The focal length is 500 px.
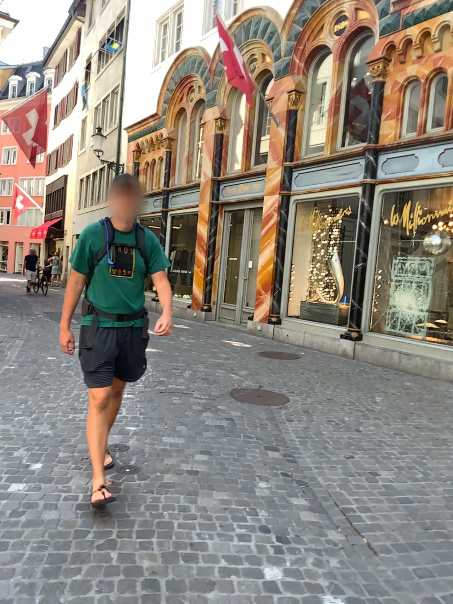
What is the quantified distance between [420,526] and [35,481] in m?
2.30

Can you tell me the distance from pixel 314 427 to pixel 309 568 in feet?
7.61

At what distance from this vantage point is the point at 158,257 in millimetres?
3178

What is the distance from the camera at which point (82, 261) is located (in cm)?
302

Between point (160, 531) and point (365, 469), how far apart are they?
181cm

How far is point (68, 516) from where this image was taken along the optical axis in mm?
2646

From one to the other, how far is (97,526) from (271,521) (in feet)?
3.13

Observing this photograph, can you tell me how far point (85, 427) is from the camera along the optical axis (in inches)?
145

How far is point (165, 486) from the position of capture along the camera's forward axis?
3109 mm

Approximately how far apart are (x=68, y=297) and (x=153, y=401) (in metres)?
2.14

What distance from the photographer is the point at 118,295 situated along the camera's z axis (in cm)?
306

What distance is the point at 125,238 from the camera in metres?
3.07

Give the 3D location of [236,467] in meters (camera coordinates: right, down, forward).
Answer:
(0.06, 1.18, 3.56)

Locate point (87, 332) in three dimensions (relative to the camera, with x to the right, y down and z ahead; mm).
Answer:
(-842, 195, 3021)

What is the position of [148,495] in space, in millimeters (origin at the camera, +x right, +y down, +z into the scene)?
(-463, 1146, 2951)

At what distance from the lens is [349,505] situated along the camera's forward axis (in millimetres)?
3143

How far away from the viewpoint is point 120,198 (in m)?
2.90
